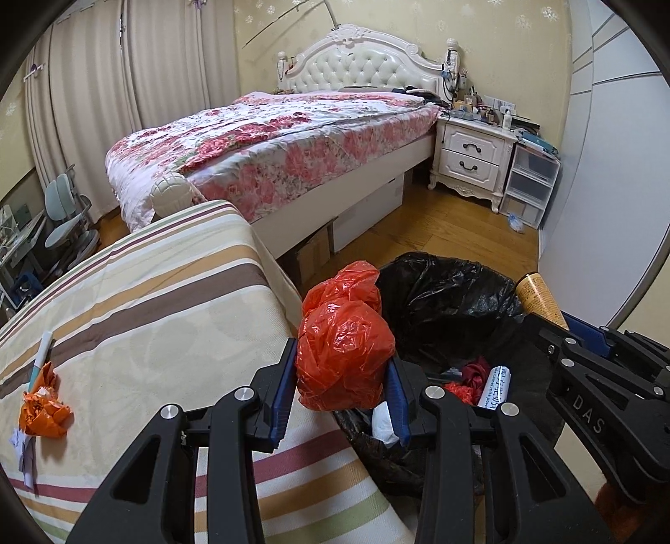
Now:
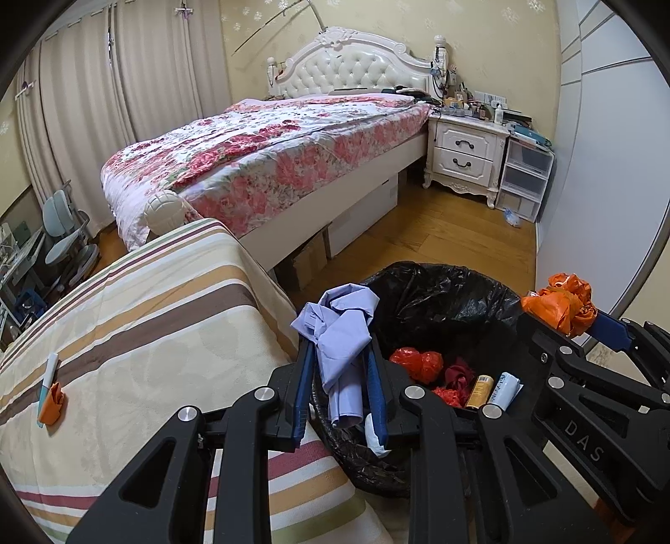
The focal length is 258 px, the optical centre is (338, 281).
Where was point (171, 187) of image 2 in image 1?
[179, 170]
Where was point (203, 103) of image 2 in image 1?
[211, 95]
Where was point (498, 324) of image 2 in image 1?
[508, 321]
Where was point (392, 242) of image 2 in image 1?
[395, 241]
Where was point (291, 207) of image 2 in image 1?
[298, 199]
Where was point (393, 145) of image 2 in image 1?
[401, 144]
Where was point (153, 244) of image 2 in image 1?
[160, 223]
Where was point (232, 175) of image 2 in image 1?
[241, 163]
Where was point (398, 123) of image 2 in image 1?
[407, 123]
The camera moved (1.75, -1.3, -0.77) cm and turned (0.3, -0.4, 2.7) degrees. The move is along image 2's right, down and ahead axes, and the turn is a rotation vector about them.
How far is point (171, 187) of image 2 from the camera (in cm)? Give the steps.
In image 1: (179, 170)
Lens distortion: too large to triangulate
Depth by eye ≈ 48.0 cm
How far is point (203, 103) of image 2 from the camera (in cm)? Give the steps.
In image 1: (211, 95)
Lens distortion: too large to triangulate
Depth by eye ≈ 211.3 cm
